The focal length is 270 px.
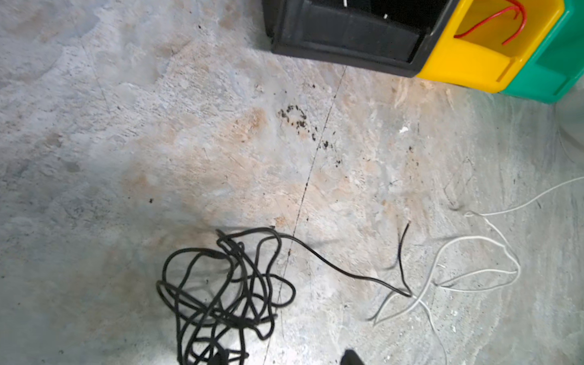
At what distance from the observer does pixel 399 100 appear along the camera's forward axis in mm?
247

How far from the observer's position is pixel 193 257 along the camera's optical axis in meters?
0.145

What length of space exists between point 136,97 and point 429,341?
0.266 metres

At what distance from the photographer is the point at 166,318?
134 mm

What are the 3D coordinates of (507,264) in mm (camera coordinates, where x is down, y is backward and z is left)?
(82, -292, -228)

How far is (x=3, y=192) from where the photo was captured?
0.114 m

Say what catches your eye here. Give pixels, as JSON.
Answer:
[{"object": "black cable", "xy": [225, 287]}]

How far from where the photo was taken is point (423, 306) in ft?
0.732

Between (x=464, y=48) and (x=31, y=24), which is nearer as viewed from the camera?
(x=31, y=24)

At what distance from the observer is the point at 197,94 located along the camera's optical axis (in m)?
0.162

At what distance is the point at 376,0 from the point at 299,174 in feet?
0.507

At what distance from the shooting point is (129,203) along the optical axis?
0.136 meters

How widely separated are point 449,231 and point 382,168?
3.67 inches

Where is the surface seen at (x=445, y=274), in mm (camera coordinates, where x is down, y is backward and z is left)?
(78, -242, -136)

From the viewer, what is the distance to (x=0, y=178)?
11.4cm

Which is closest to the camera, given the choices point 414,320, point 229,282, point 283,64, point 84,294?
point 84,294

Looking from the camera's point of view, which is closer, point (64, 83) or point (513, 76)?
point (64, 83)

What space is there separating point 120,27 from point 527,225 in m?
0.421
